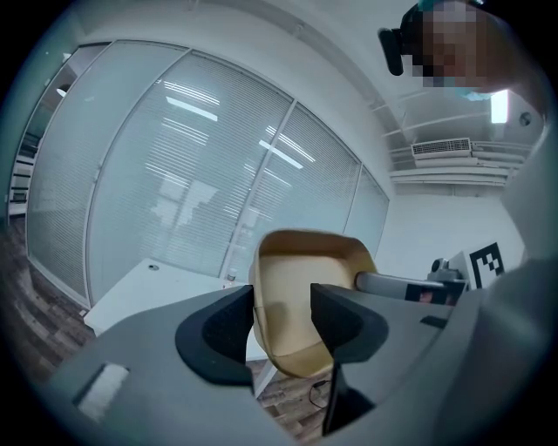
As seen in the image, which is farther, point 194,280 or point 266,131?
point 266,131

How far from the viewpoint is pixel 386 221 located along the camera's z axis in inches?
73.61

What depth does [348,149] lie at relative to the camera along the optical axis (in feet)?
4.235

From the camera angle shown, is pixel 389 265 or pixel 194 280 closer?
pixel 194 280

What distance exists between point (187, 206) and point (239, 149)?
0.520 m

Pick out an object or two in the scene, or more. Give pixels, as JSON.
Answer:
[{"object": "container", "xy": [300, 305]}]

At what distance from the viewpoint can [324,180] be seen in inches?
46.63

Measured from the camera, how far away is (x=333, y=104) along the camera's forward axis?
1.139 meters

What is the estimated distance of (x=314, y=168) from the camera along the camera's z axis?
1120mm

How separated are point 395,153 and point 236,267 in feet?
9.860

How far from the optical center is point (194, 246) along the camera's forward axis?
779mm

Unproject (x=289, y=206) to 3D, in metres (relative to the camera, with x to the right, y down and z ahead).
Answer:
(0.074, -0.131, 1.047)

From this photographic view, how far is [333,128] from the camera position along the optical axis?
1150mm

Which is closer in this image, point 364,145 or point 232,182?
point 232,182

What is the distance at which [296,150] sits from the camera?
3.358ft

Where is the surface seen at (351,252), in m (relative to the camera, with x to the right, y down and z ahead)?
(0.082, 0.034, 0.137)

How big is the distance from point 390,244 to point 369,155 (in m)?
1.411

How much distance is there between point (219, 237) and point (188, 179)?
16.84 inches
